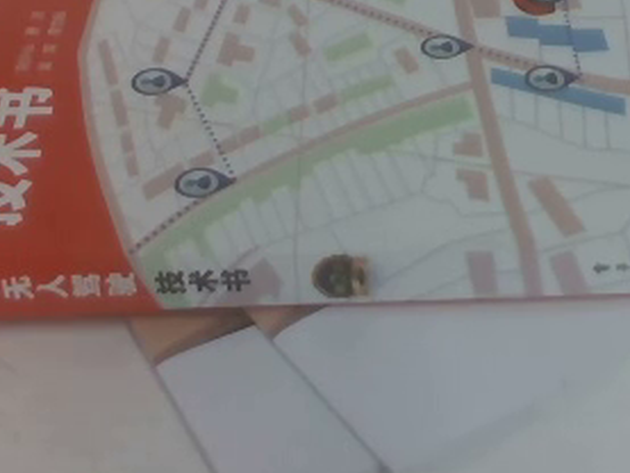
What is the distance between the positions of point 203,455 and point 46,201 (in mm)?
71

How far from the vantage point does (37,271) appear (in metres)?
0.300

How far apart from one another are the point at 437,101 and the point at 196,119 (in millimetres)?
58

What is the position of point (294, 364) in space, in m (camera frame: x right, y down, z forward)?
(-0.004, 0.028, 0.297)

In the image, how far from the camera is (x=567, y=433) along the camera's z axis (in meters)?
0.278

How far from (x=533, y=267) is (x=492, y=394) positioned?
29 mm

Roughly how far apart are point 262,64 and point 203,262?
7.0cm

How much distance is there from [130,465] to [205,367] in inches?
1.10

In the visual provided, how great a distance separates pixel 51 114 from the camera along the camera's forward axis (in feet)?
1.099

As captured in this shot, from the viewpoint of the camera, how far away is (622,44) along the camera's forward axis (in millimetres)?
343

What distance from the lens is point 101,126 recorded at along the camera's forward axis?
13.04 inches

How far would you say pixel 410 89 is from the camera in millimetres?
336

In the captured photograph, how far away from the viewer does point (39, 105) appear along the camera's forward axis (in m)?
0.338

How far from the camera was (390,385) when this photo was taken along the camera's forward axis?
0.291 meters

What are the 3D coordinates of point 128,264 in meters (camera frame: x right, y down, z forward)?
(-0.040, 0.006, 0.299)

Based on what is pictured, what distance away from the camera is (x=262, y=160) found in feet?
1.048

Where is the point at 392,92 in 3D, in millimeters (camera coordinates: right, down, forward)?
(19, -36, 335)
